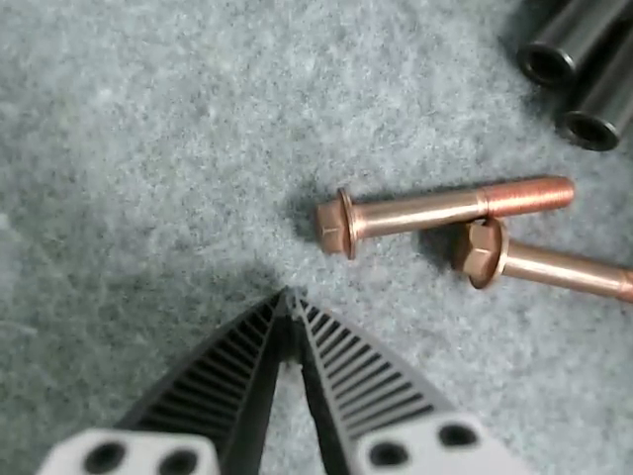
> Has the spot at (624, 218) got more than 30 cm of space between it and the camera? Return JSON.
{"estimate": false}
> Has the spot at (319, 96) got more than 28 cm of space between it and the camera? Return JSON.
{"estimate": false}
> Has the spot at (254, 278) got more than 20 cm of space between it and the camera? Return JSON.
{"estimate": false}
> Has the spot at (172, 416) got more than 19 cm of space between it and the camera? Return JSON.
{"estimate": false}
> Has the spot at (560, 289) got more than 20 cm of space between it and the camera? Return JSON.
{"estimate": false}
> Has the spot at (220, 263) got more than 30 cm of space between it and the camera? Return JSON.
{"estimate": false}
